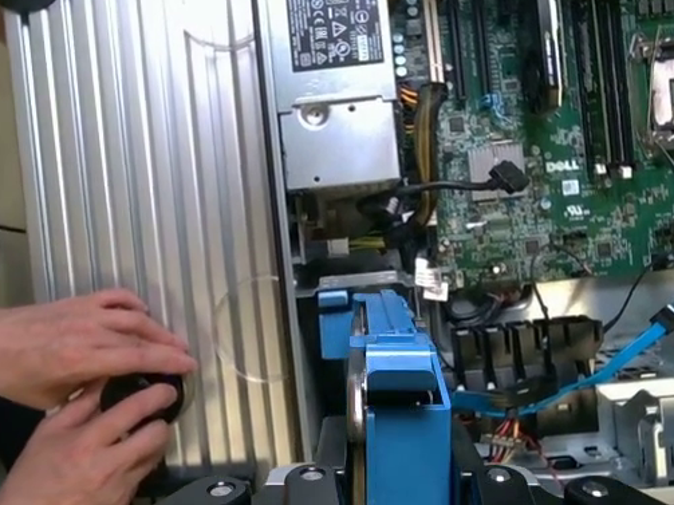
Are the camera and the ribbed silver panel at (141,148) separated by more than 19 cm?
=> Yes.
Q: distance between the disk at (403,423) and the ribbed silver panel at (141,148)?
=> The real-world distance between the disk at (403,423) and the ribbed silver panel at (141,148) is approximately 42.4 cm.
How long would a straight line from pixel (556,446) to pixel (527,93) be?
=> The real-world distance between pixel (556,446) and pixel (527,93) is approximately 25.7 cm.
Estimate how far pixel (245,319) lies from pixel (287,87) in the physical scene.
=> The distance of pixel (287,87) from pixel (245,319) is about 24.5 cm.
